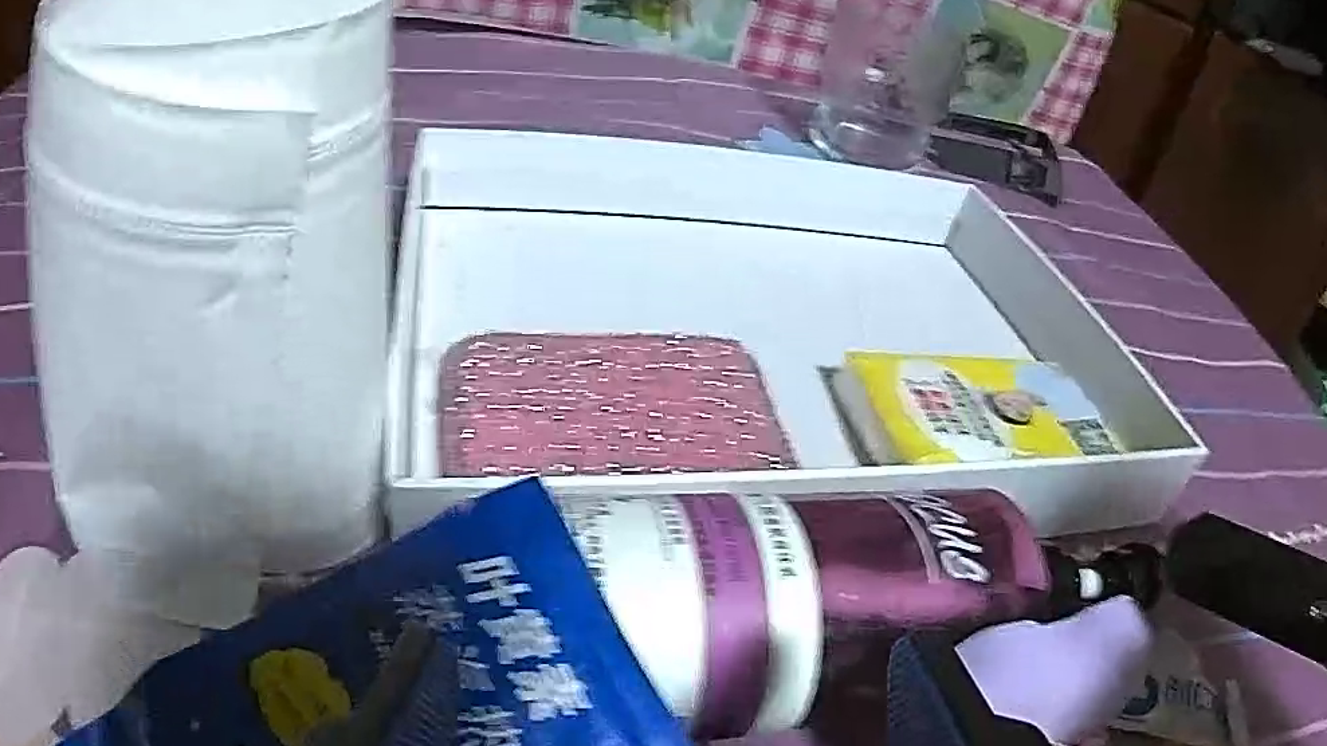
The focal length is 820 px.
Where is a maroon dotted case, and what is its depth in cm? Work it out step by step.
Pixel: (612, 401)
Opposite edges: (436, 406), (771, 398)
Size in pixels = sqrt((771 - 436)^2 + (406 - 398)^2) = 335 px
Real size: about 10.6 cm
Depth = focal length * real size / size in pixels = 820 * 10.6 / 335 = 25.9 cm
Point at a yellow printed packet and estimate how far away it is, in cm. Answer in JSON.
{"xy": [974, 408], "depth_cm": 26.6}
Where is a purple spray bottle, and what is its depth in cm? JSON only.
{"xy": [827, 589], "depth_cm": 16.5}
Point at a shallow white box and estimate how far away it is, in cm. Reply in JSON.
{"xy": [718, 278], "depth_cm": 33.8}
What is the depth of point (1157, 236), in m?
0.507
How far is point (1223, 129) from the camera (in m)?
0.601
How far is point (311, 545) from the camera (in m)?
0.196
